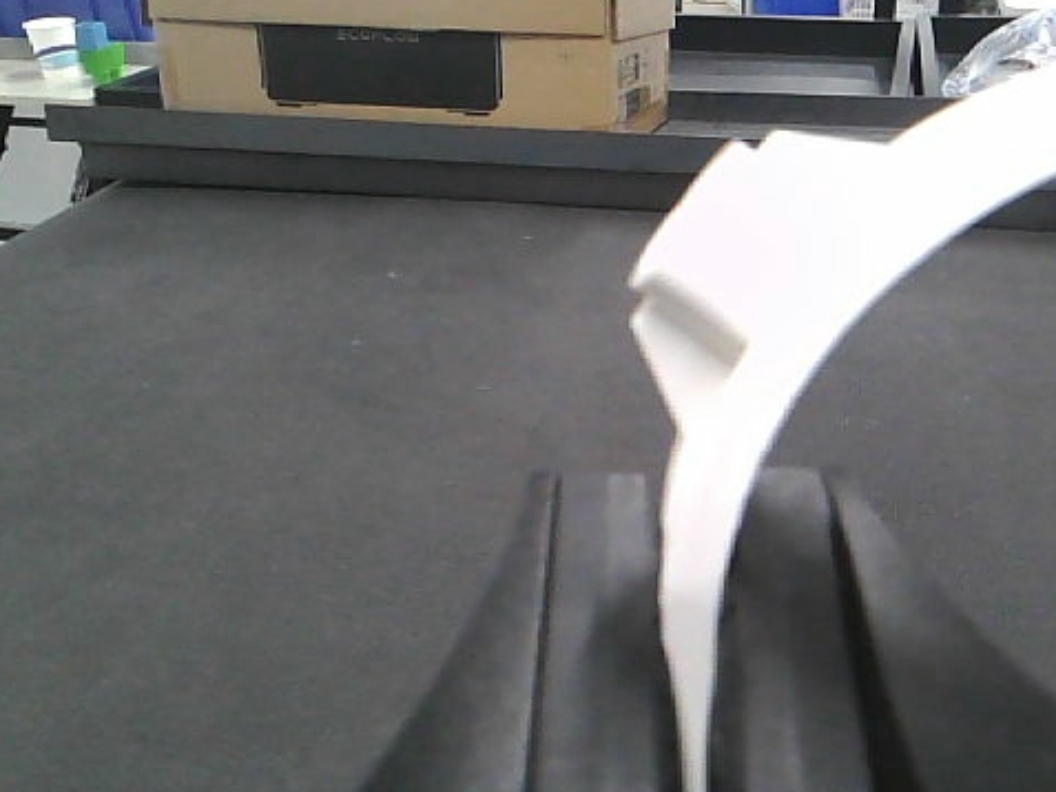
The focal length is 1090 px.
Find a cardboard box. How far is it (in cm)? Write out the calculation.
Position in the image: (435, 3)
Endpoints: (150, 3), (672, 8)
Size in the image = √((672 − 150)² + (8 − 3)²) = 522 px
Actual size ≈ 50.5 cm
Distance = focal length × actual size / size in the image = 1090 × 50.5 / 522 = 105.5 cm
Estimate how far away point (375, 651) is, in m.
0.532
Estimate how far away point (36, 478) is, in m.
0.664
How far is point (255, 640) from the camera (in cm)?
54.0
